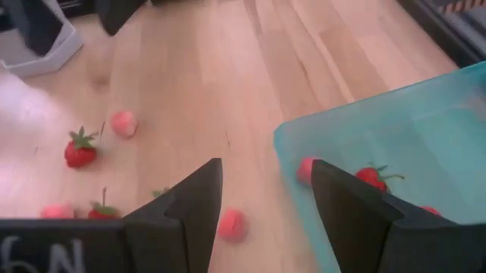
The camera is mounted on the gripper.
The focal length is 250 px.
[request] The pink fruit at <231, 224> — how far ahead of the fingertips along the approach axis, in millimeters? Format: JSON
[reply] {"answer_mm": 90}
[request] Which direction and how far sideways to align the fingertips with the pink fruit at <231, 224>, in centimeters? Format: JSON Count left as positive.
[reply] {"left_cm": 2.1}
